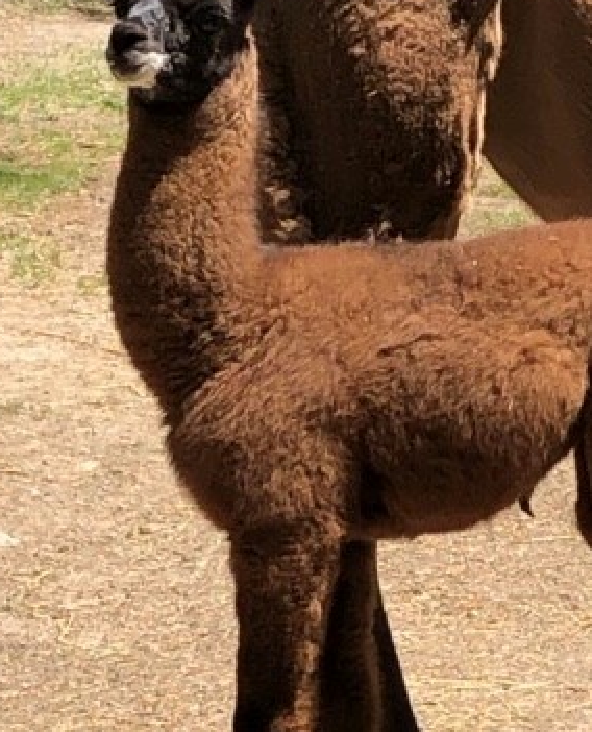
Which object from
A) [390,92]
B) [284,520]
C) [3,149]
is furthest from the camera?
[3,149]

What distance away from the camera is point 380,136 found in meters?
4.69

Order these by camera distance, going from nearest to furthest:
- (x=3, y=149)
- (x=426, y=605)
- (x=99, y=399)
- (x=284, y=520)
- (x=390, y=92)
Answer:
(x=284, y=520)
(x=390, y=92)
(x=426, y=605)
(x=99, y=399)
(x=3, y=149)

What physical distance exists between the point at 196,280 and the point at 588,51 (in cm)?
121

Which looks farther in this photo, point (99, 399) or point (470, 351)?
point (99, 399)

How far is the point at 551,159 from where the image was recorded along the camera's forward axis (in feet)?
16.2

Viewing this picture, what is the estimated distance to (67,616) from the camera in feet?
19.7

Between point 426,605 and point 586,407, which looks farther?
point 426,605

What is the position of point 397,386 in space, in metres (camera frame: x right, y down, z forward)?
(0.16, 0.03, 3.88)

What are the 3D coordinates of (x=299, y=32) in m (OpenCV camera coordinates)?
(0.01, -0.63, 4.74)

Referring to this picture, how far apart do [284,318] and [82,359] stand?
4175 millimetres

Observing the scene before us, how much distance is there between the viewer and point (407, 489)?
155 inches

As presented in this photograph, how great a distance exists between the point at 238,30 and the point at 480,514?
33.8 inches

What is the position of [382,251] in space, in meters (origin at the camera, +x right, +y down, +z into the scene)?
(0.14, -0.19, 4.12)

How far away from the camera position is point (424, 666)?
19.0ft

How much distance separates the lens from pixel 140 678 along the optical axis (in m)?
5.66

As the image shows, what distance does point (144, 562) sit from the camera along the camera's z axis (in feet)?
21.0

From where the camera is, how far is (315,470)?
3860mm

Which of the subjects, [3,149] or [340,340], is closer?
[340,340]

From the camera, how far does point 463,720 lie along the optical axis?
18.0 feet

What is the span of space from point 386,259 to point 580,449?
442 mm

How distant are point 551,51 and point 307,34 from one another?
48 centimetres

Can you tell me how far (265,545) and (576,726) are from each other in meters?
1.77
